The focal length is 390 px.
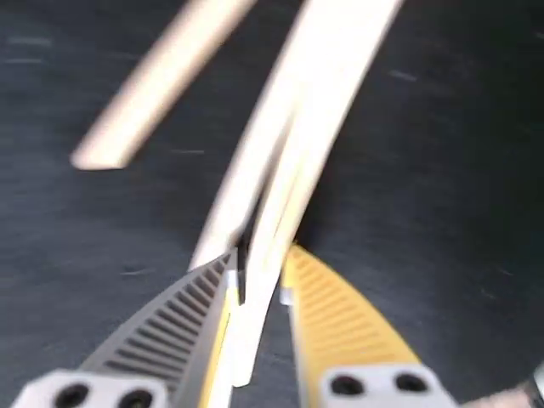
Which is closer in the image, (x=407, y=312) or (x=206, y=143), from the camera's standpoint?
(x=206, y=143)

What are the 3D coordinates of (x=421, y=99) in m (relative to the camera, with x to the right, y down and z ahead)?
(0.041, -0.025, 0.100)

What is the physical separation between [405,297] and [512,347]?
0.058m

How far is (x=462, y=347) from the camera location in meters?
0.149

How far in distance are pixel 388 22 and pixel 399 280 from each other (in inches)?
3.16

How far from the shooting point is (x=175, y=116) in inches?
3.87

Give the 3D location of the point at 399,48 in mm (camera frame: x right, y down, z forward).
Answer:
(33, -36, 93)

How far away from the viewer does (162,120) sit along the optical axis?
9.8 centimetres

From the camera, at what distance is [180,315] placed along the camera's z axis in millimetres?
96

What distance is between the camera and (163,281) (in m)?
0.124

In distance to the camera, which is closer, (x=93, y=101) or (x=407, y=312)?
(x=93, y=101)

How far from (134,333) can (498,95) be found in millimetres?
108

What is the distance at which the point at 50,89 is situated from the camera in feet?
0.303

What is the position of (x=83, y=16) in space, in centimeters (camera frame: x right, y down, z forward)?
(-3.9, -4.0, 8.5)

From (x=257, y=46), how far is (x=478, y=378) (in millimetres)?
158

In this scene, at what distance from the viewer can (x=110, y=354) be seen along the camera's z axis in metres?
0.083

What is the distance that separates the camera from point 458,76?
0.097m

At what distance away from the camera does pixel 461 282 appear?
0.434 ft

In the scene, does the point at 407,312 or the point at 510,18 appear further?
the point at 407,312

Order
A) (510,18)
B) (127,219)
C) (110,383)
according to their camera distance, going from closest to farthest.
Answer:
(110,383), (510,18), (127,219)

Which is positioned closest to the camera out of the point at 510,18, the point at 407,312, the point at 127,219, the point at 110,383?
the point at 110,383

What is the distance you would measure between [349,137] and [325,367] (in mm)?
57
